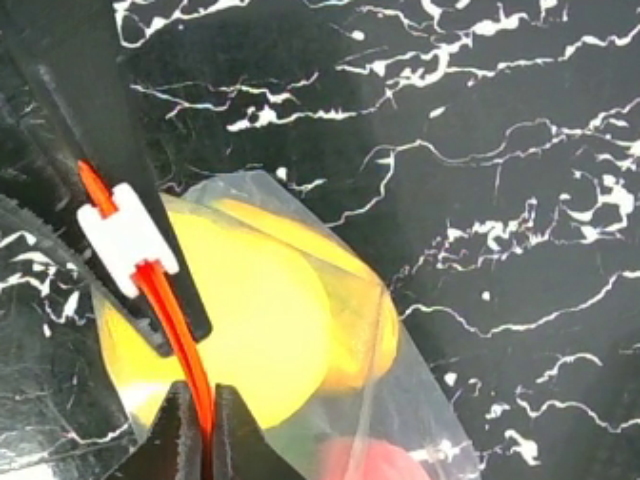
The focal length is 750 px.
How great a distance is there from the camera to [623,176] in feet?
1.478

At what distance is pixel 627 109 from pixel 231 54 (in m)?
0.232

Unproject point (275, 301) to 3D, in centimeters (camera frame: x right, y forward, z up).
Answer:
(-1.5, 24.5, -2.0)

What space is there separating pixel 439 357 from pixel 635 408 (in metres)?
0.116

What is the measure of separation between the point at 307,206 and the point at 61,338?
0.459 ft

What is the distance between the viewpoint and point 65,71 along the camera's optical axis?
0.358 ft

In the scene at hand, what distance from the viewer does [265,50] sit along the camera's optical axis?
40.0cm

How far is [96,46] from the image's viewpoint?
111 mm

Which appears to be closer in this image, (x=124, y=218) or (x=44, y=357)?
(x=124, y=218)

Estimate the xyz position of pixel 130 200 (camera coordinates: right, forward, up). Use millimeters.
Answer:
(-32, 124, 7)

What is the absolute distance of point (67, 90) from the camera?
0.111 metres

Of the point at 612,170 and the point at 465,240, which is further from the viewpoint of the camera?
the point at 612,170

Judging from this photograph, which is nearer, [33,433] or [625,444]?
[33,433]

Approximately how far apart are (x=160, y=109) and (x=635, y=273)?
275 mm

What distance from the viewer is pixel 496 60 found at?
441 mm

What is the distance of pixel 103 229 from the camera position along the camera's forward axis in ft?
0.399

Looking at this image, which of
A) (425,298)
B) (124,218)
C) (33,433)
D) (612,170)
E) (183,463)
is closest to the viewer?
(183,463)

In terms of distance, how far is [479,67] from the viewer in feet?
1.432

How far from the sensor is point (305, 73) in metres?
0.404

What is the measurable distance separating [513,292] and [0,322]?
0.264m

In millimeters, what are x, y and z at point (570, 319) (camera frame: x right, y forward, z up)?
(133, 421, -43)

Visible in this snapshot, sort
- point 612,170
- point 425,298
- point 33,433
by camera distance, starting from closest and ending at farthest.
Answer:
point 33,433 < point 425,298 < point 612,170

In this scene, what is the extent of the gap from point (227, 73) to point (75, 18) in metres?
0.289
